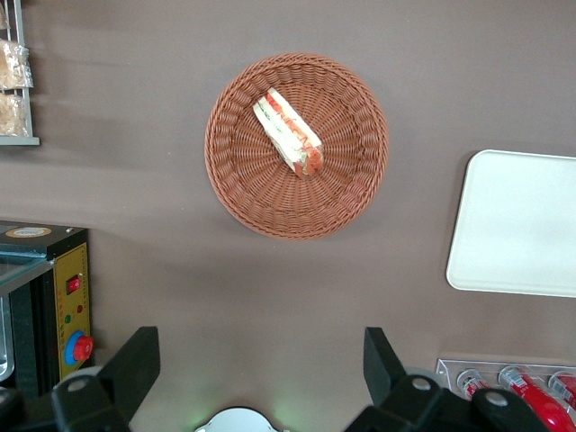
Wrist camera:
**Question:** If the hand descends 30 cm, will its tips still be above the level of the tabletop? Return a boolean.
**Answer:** true

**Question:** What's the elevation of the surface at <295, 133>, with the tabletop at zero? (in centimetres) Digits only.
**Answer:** 10.9

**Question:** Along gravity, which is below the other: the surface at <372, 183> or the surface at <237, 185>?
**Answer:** surface at <237, 185>

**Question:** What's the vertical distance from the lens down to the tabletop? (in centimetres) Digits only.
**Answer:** 62.1

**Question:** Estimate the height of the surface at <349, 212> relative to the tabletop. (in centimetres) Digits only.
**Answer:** 4.7

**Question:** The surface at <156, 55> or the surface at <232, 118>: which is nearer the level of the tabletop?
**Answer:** surface at <156, 55>

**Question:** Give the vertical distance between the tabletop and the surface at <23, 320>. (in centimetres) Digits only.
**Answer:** 13.6

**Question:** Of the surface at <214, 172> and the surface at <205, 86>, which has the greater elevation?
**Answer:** surface at <214, 172>

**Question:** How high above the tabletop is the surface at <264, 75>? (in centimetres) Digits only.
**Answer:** 4.2

